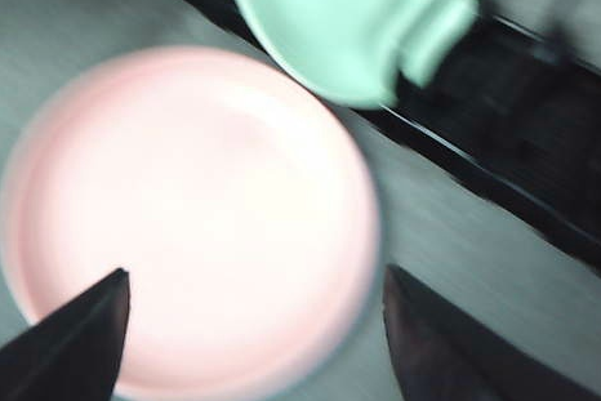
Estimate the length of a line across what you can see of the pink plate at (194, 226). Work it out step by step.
Real size ≈ 24.3 cm
Edge pixels: (45, 105), (337, 346)
Size in the image = √((337 − 45)² + (346 − 105)²) = 379 px
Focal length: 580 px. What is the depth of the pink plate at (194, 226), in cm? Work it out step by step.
Depth = focal length × real size ÷ size in the image = 580 × 24.3 ÷ 379 = 37.2 cm
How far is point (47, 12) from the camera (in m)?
0.43
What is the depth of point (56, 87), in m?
0.40
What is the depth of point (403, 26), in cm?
37.5
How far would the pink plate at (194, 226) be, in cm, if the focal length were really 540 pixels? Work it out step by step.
Depth = focal length × real size ÷ size in the image = 540 × 24.3 ÷ 379 = 34.6 cm
